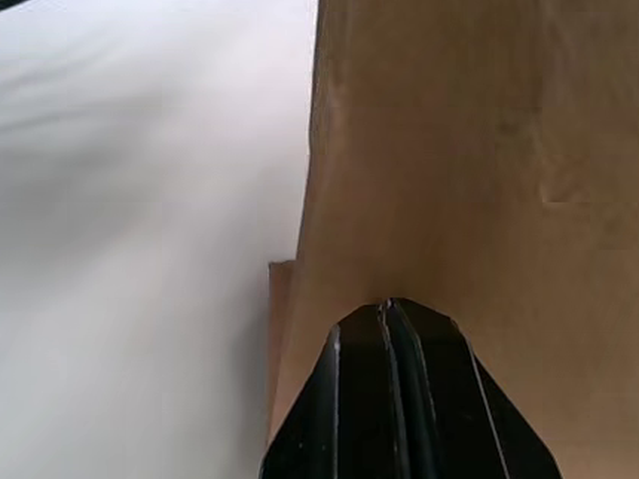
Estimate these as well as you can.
**What's the camera's distance to the surface at (433, 31), in cm? No need to be exact.**
7

**How far into the scene is the surface at (381, 177), counting from the camera, in cm? No need to be exact.**
8

**If I'm looking through this camera, how far away is the surface at (401, 52), in cm? No need to be exact.**
7

**The surface at (170, 356) is how far from the camera, in cm? No need to be exact.**
18

**Tell me the distance from the viewpoint to the surface at (550, 156). (Unit: cm) No need to be exact.**
8

**The surface at (566, 115) is how far from the camera, in cm? No need to be exact.**
7

